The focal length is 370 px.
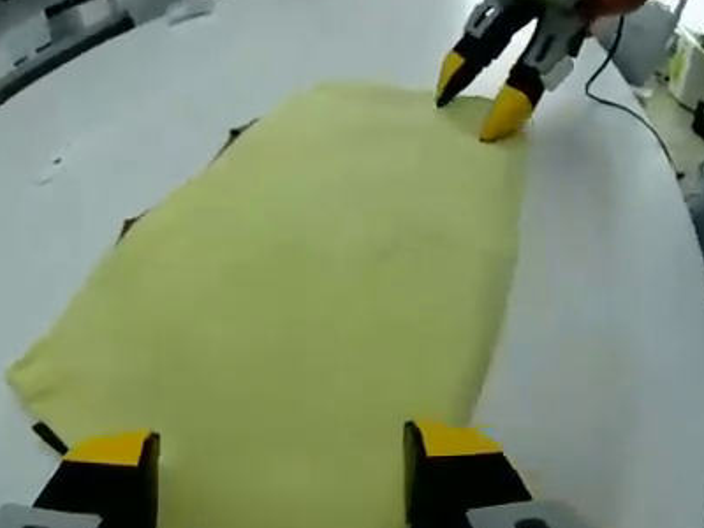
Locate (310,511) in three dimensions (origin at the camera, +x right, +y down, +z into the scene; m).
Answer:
(-0.011, 0.090, 0.114)

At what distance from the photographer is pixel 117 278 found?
0.179 meters

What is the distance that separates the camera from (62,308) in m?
0.169

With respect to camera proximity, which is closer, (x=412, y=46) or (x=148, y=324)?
(x=148, y=324)

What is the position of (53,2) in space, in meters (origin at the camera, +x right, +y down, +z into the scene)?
(-1.865, -1.771, 1.399)

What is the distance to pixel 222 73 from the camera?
1.285ft

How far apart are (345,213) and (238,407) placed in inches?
4.83

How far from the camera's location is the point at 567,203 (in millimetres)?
229

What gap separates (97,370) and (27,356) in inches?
2.17

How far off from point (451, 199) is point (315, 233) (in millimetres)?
88

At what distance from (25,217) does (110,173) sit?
0.090 meters

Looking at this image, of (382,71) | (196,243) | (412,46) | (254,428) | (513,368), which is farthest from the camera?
(412,46)

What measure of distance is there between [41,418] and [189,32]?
2.409 feet

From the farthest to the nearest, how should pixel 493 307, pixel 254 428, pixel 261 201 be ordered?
pixel 261 201, pixel 493 307, pixel 254 428

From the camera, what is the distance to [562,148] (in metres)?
0.276

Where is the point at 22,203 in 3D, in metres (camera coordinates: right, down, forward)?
(-0.299, -0.056, 0.240)

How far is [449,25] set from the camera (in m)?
0.538

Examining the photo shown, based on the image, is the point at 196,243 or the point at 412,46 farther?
the point at 412,46

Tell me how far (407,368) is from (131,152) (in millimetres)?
289

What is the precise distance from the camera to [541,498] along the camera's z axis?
0.115 m

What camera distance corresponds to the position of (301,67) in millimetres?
384

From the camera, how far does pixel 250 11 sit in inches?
26.51
